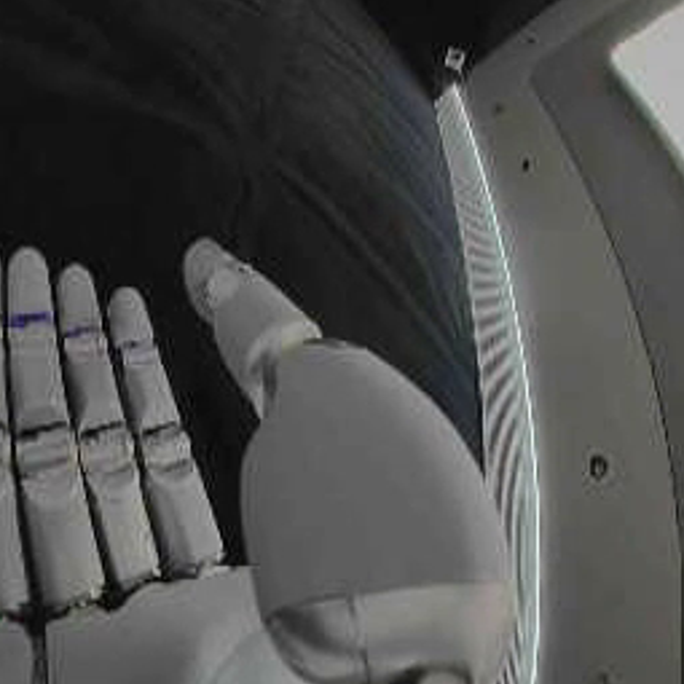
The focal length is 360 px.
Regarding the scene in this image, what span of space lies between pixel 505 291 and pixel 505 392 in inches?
21.37

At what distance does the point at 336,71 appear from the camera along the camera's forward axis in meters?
1.664

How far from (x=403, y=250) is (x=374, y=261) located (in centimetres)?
30.7

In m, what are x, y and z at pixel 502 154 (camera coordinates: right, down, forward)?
(1.210, -1.055, 2.449)

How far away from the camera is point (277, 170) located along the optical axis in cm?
105.1

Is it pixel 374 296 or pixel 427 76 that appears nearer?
pixel 374 296

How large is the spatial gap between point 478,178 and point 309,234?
6.494 ft

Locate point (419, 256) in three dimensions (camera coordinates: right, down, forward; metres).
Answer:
(0.385, -0.328, 1.758)

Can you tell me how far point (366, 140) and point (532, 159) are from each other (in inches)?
51.30

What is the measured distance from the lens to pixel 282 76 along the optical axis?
4.075 feet

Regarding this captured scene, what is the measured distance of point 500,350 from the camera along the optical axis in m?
1.955

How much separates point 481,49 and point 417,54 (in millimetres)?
596

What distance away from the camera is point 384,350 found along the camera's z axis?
126.2 cm

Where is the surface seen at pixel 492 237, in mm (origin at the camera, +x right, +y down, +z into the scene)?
(1005, -538, 2318)

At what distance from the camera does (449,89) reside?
3.210 meters

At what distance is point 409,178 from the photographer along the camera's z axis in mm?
1982

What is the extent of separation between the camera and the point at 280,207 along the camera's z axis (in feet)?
3.336

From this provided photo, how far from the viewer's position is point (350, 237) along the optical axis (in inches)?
50.36

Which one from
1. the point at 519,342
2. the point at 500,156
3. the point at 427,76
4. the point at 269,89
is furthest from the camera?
the point at 427,76

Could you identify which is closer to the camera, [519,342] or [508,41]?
[519,342]

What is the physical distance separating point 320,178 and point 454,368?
964 millimetres

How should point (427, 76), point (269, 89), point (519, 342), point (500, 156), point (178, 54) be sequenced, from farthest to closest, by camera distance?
point (427, 76), point (500, 156), point (519, 342), point (269, 89), point (178, 54)
